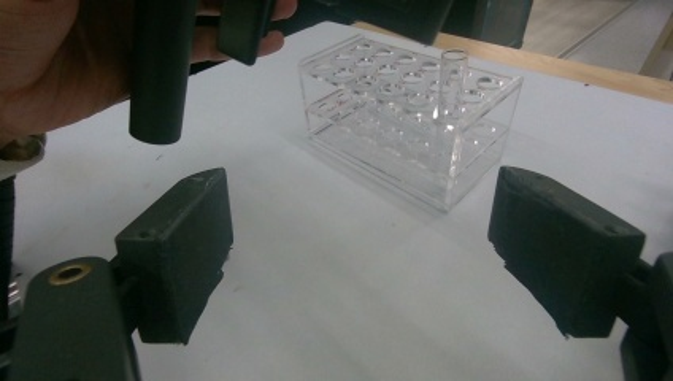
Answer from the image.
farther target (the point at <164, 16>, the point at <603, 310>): The point at <164, 16>.
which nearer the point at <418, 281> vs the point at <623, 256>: The point at <623, 256>.
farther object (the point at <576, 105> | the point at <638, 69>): The point at <638, 69>.
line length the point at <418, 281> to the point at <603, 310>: 142mm.
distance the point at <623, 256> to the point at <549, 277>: 16mm.
